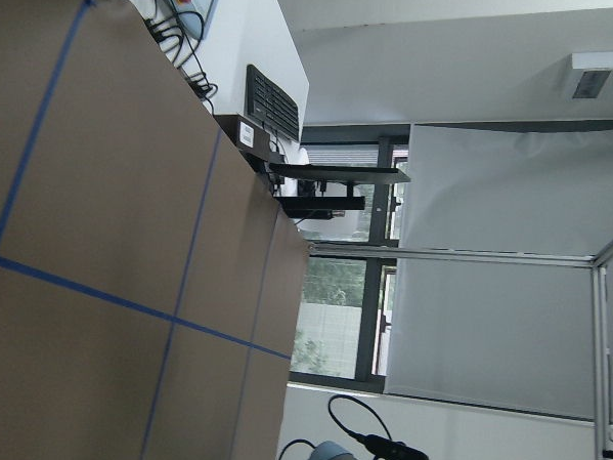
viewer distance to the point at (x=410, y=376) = 2.7 m.
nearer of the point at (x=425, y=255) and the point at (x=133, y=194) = The point at (x=133, y=194).
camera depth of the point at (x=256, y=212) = 1.1 m.
